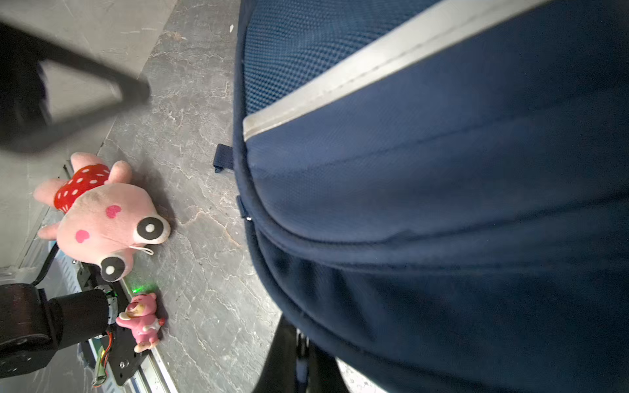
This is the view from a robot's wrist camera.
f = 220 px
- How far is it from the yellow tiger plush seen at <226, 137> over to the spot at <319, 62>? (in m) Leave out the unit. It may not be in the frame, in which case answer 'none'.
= none
- What's the camera depth reading for the spot at <156, 341>? (in m) Leave out the unit.
= 0.292
- Next, the distance between the spot at <126, 349> and the spot at <276, 356>. (in m) Leave out the unit.
= 0.372
- Where in the image can you see the small pink bear toy? It may not be in the frame, in which case answer 'none'.
= <141, 321>
